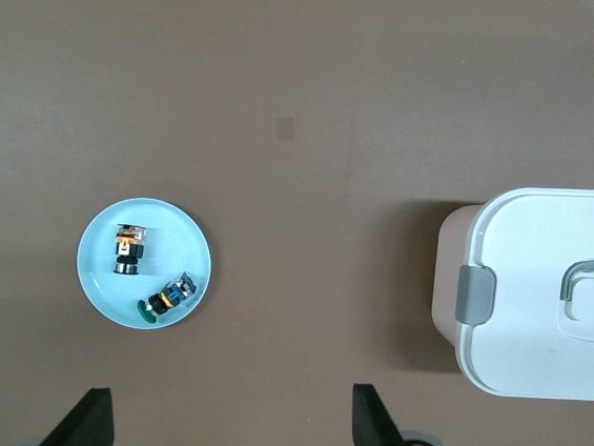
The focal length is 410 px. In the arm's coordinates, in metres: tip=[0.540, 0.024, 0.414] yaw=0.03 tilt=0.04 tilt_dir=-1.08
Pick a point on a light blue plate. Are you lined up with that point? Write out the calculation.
Light blue plate: at (177, 247)
Spot straight below the gripper: (248, 248)
Error right in the picture ≈ -0.101 m
Error up in the picture ≈ 0.004 m
Picture right, in the arm's axes = (cos(yaw), sin(yaw)) = (cos(0.03), sin(0.03)) = (1.000, 0.030)
Picture up, in the arm's axes = (-sin(yaw), cos(yaw)) = (-0.030, 1.000)
Move = error right × picture right + error up × picture up = -0.101 × (1.000, 0.030) + 0.004 × (-0.030, 1.000) = (-0.101, 0.001) m
Target = tip + move = (0.540, 0.024) + (-0.101, 0.001) = (0.439, 0.025) m
Length of the move = √((-0.101)² + 0.001²) = 0.101 m
Lined up (within 0.02 m)? 0.101 ≥ 0.02, so no
